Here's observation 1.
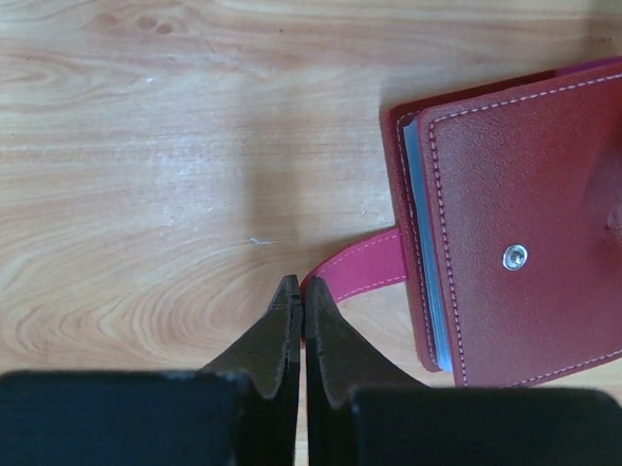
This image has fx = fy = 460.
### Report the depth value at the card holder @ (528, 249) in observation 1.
15.0 cm.

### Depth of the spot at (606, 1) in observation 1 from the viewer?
14.5 cm.

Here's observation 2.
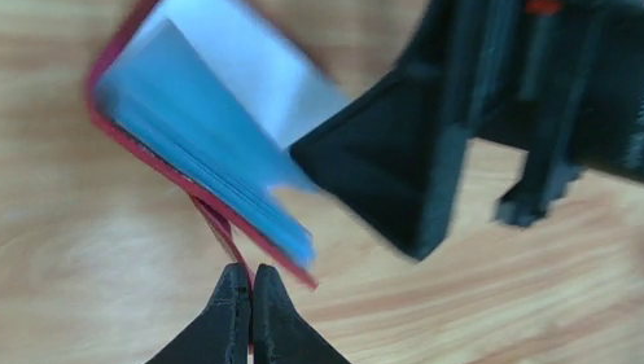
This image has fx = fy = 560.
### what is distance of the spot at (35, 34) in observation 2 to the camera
21.9 cm.

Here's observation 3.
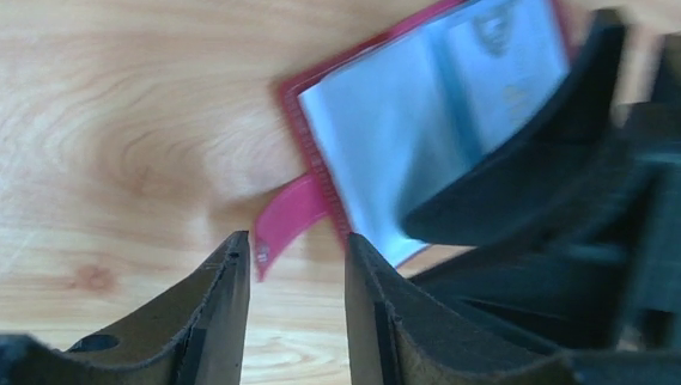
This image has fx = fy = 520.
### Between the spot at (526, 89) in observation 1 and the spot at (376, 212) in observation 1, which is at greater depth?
The spot at (376, 212) in observation 1.

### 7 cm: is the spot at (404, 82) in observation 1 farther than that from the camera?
Yes.

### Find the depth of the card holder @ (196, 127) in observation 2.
25.6 cm.

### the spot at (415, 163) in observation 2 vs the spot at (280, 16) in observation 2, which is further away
The spot at (280, 16) in observation 2.

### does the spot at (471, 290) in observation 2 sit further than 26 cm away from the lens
Yes.

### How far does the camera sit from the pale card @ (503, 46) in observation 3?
24.9 cm.

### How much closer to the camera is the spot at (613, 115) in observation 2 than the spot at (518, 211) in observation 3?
3.5 cm.

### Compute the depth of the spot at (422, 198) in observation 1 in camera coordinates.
14.5 cm.

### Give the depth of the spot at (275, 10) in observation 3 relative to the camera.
20.9 cm.

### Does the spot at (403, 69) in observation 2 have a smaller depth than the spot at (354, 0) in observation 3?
Yes.

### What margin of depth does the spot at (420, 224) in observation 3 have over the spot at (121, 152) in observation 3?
4.8 cm.

